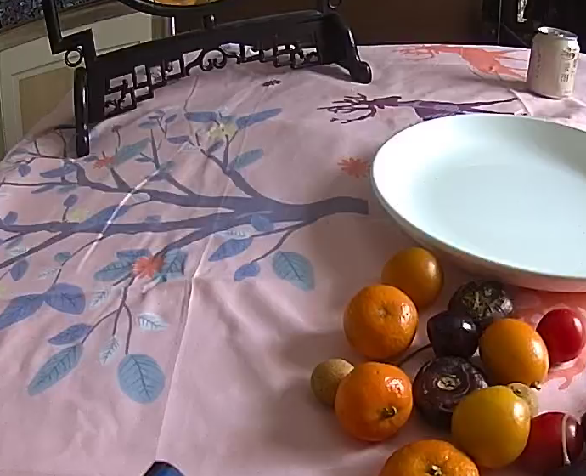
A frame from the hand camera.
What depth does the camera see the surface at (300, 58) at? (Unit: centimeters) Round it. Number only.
72

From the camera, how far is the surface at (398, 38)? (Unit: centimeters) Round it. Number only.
131

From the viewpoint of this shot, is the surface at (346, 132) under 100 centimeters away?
yes

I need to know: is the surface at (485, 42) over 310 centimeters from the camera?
no

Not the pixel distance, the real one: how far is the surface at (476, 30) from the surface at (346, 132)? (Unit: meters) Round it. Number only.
0.97

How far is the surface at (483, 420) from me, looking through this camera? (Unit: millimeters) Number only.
203

